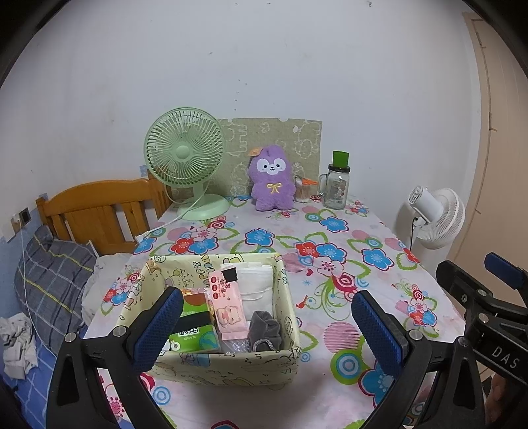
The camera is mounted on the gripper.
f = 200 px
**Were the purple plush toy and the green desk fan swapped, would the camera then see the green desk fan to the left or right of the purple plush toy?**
right

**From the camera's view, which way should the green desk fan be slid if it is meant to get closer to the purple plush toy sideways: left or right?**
right

